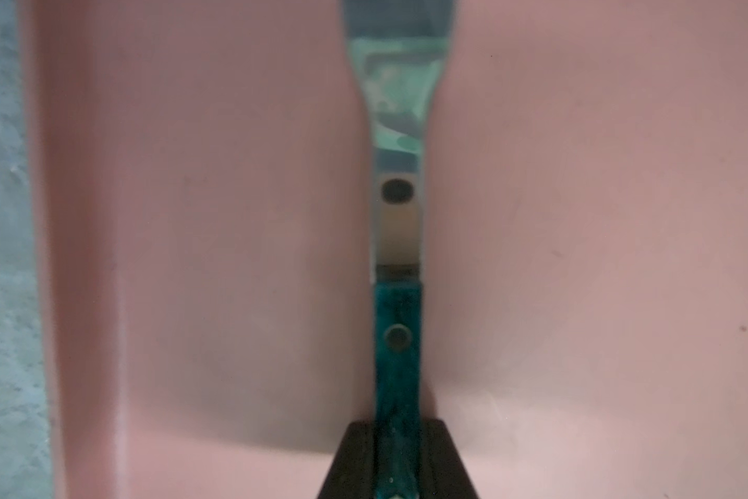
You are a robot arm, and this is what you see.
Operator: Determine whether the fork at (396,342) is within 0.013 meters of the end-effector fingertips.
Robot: No
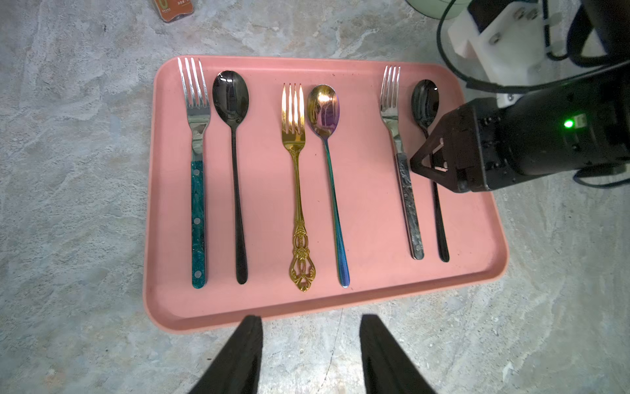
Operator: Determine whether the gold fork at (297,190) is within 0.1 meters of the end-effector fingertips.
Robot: No
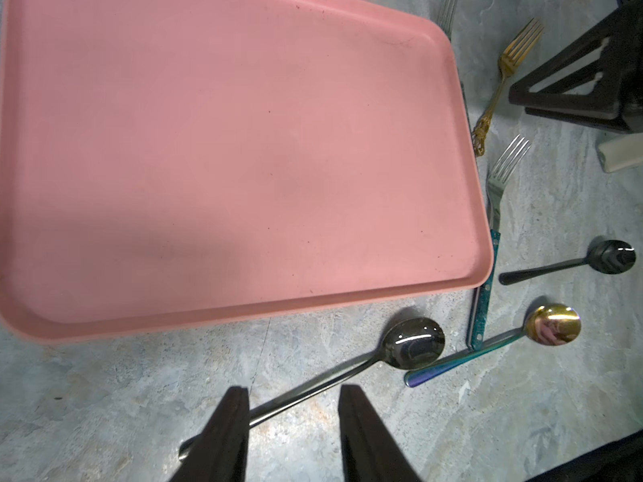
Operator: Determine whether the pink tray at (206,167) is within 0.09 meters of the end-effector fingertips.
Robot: No
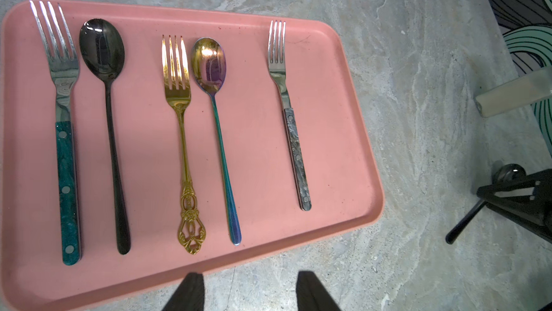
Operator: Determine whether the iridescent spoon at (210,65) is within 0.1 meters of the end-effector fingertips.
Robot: No
